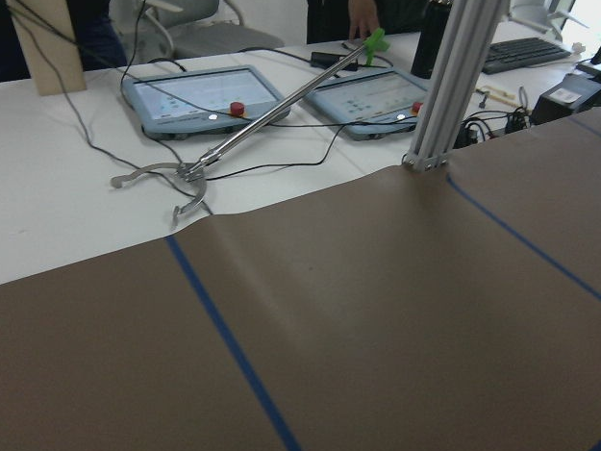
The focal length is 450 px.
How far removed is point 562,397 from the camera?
0.41 metres

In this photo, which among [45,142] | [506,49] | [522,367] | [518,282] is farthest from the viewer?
[506,49]

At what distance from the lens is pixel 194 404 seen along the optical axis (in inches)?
14.52

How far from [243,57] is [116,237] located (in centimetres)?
70.4

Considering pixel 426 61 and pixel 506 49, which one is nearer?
pixel 426 61

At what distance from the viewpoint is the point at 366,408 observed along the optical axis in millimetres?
383

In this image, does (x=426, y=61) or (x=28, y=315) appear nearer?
(x=28, y=315)

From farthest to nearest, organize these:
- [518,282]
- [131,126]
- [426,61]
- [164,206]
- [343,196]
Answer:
[426,61] → [131,126] → [164,206] → [343,196] → [518,282]

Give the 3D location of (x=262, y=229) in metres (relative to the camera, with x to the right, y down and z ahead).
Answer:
(-0.045, 0.005, 0.532)

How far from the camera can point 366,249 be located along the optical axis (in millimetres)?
528

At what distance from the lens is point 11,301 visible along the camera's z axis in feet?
1.38

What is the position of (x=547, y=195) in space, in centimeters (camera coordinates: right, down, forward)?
(36.1, -4.4, 65.2)

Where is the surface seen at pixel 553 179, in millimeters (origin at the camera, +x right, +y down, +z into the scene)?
(389, -71, 687)

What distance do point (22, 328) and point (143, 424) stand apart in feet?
0.50

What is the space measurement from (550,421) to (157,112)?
0.78 meters

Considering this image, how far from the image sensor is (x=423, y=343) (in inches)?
17.23

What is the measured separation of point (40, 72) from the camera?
871 mm

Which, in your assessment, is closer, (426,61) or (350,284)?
(350,284)

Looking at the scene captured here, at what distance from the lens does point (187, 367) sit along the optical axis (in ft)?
1.29

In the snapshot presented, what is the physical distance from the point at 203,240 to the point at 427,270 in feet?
0.85

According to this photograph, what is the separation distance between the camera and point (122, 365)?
387 millimetres

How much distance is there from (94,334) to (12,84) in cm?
76.9

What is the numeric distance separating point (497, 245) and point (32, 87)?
93.7 centimetres
